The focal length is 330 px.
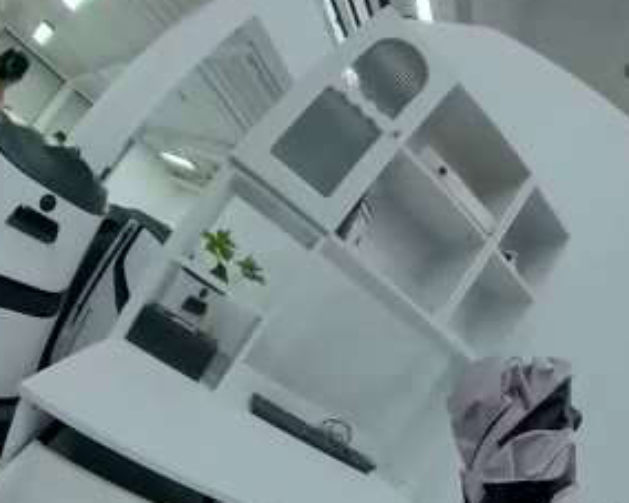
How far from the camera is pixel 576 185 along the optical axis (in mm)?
1261

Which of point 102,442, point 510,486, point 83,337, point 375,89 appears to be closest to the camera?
point 510,486

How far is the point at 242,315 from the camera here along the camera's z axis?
69.75 inches

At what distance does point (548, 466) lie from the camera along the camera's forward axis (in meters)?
0.13

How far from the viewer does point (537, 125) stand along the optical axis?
5.260 ft

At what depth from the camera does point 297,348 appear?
1.17m

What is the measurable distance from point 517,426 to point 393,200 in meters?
1.06

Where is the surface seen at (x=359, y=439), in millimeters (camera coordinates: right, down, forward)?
(153, 663, 1050)

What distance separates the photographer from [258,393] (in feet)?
3.25

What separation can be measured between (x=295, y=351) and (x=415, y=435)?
53.8cm

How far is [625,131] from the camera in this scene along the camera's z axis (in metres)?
1.43

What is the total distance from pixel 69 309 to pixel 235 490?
1.34m

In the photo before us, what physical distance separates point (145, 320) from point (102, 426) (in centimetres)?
39.0

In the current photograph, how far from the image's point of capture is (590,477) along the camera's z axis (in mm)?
542

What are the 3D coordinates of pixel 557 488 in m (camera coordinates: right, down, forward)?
(0.135, 0.121, 0.122)

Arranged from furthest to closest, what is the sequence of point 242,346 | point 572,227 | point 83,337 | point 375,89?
point 83,337
point 572,227
point 375,89
point 242,346

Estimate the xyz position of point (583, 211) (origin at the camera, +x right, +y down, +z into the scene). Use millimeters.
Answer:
(1059, -238, 1155)

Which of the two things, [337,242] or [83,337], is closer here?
[337,242]

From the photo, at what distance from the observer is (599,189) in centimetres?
120.5

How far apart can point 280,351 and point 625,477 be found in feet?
3.77

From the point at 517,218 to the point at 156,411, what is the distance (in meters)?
1.29

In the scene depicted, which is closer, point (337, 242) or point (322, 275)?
point (337, 242)
